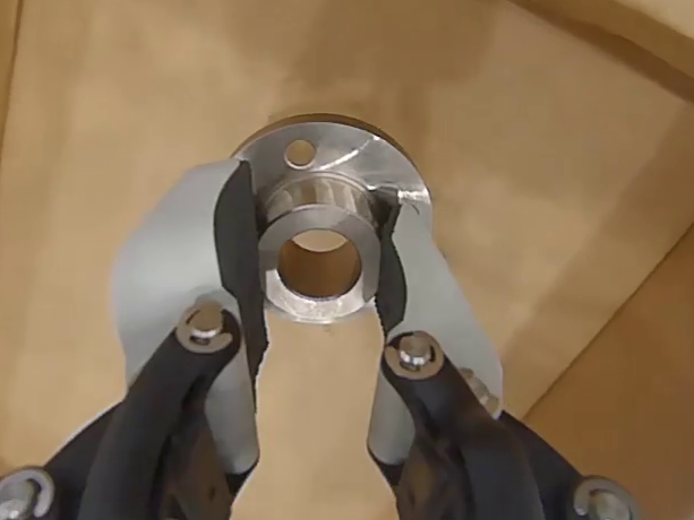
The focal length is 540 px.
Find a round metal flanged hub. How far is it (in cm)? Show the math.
Location: (325, 176)
Edge pixels: (322, 117), (359, 310)
Apparent span = √((359 - 322)² + (310 - 117)²) = 197 px
Real span ≈ 4.6 cm
Distance = focal length · real span / apparent span = 540 · 4.6 / 197 = 12.6 cm
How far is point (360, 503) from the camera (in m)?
0.22
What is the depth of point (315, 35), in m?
0.14
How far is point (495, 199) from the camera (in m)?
0.15
